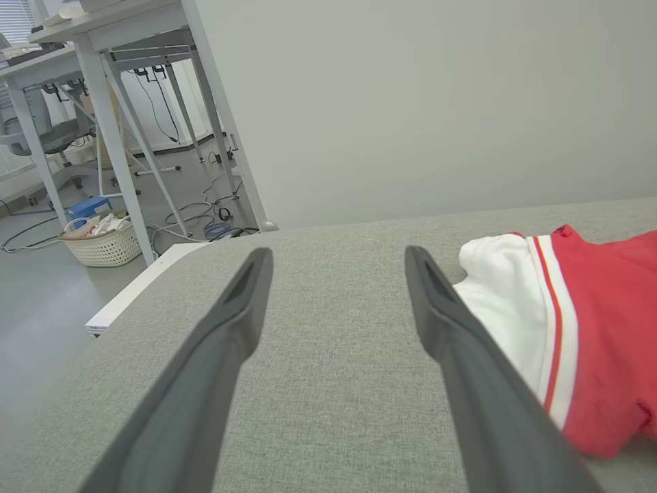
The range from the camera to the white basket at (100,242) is 1251 millimetres.
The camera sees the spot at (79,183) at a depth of 2479 millimetres.
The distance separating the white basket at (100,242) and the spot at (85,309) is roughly 258 millimetres.
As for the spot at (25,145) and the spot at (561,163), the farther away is the spot at (25,145).
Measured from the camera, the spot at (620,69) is 465 millimetres away.
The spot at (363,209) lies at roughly 708 millimetres from the camera.
